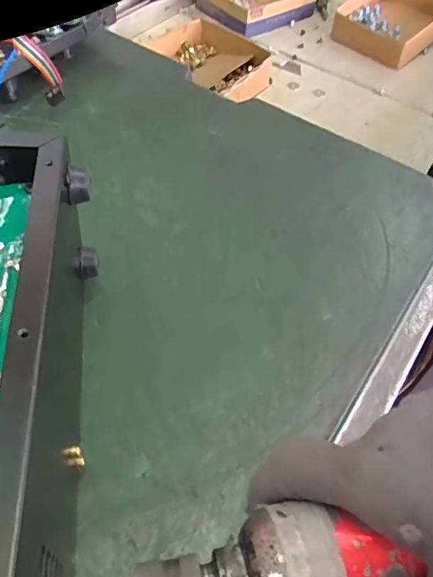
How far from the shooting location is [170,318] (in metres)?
0.382

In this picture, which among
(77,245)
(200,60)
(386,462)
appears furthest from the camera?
(200,60)

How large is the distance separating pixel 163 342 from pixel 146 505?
0.114m

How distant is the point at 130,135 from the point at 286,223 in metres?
0.186

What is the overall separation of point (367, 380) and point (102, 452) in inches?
7.53

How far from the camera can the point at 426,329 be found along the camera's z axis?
0.397m

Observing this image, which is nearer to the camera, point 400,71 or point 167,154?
point 167,154

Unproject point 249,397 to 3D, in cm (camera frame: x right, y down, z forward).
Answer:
(2.3, 7.5, 34.4)

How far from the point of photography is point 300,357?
366mm

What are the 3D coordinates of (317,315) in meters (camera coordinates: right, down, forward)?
(0.079, 0.021, 0.393)

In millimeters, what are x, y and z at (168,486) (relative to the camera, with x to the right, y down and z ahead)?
(-29, 122, 307)

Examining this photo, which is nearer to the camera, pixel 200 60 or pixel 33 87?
pixel 33 87

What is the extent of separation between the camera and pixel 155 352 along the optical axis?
0.362 m

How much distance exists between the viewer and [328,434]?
0.332 metres

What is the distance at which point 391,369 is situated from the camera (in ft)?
1.222

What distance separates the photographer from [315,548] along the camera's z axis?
0.544 feet

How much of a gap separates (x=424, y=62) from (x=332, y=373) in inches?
26.64

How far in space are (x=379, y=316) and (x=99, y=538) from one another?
0.254m

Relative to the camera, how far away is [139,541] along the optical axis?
0.287 metres

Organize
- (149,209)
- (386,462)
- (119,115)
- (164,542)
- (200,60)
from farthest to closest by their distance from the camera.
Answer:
(200,60) > (119,115) > (149,209) > (164,542) > (386,462)

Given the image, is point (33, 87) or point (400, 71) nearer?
point (33, 87)

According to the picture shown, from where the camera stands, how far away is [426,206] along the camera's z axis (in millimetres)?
474

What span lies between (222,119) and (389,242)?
0.218 m
